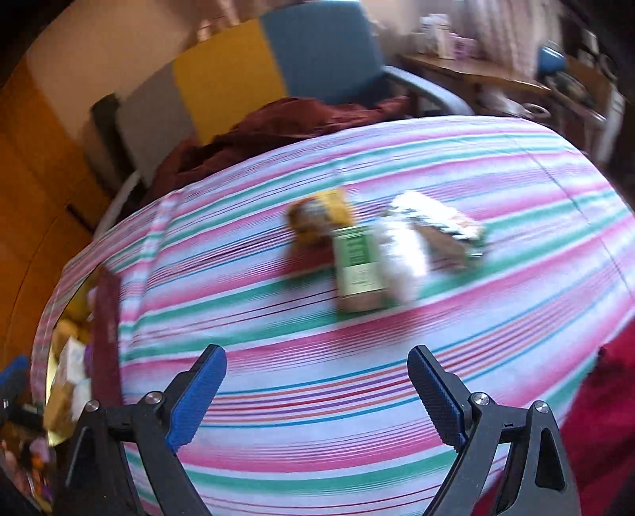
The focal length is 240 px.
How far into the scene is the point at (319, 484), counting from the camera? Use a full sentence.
Relative to the camera, the point at (319, 484) sits at a depth of 13.0 centimetres.
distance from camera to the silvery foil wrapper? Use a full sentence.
The range from the camera to the silvery foil wrapper is 20.3 centimetres.
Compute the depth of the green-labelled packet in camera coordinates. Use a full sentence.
Measured from the camera, the green-labelled packet is 19.0 centimetres away.
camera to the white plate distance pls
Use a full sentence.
No white plate in view, so I can't say.
